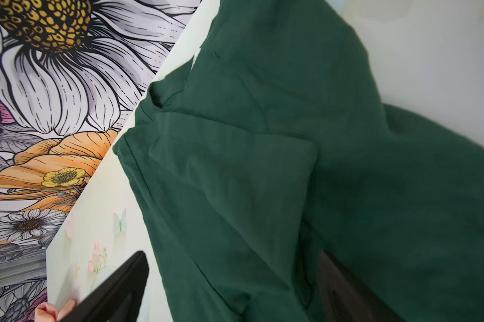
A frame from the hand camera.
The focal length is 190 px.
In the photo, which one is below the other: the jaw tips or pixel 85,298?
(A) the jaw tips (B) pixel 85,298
(B) pixel 85,298
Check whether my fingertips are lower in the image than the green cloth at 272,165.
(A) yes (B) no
(A) yes
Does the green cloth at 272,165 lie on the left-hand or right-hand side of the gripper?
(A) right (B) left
(A) right
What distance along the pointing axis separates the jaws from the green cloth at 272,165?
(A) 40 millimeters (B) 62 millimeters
(B) 62 millimeters
